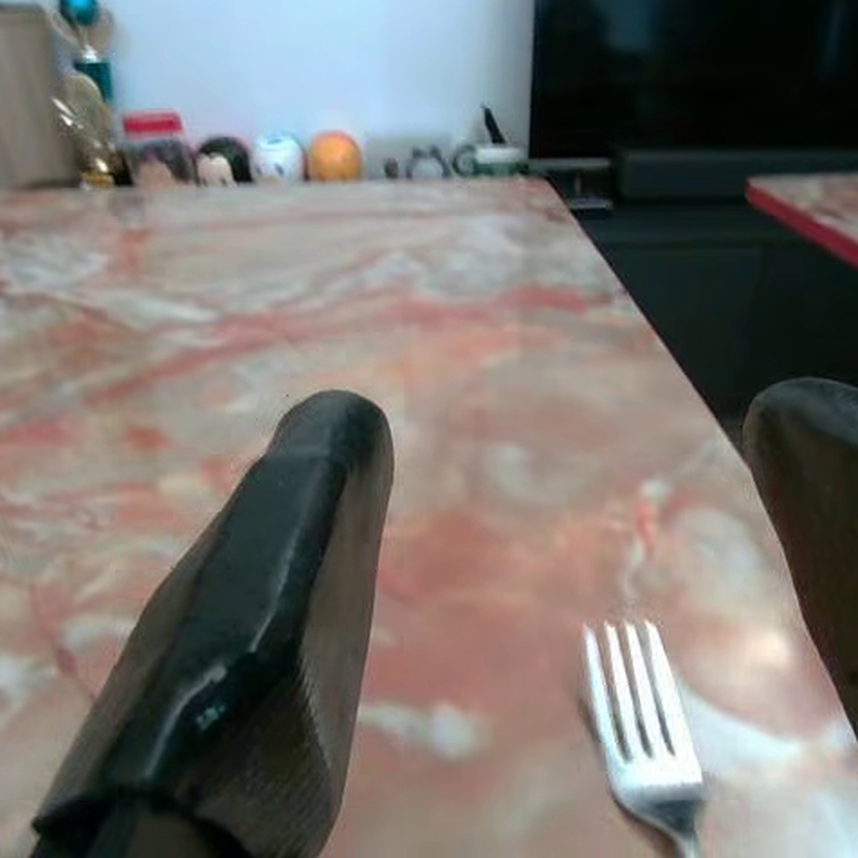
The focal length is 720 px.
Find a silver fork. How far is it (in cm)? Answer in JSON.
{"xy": [644, 743], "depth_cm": 19.7}
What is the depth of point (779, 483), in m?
0.094
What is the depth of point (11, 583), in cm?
25.8
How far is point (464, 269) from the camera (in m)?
0.546
